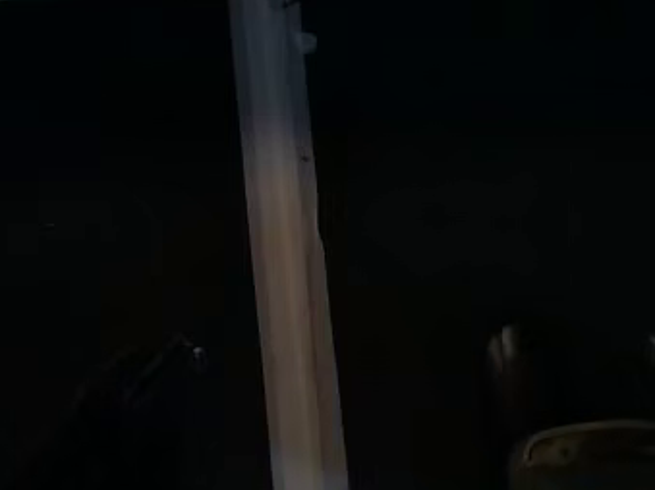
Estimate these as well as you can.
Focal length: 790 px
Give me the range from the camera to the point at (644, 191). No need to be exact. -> 63 centimeters
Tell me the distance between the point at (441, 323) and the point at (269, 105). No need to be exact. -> 23 centimeters
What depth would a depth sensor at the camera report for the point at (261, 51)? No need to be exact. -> 65 centimeters
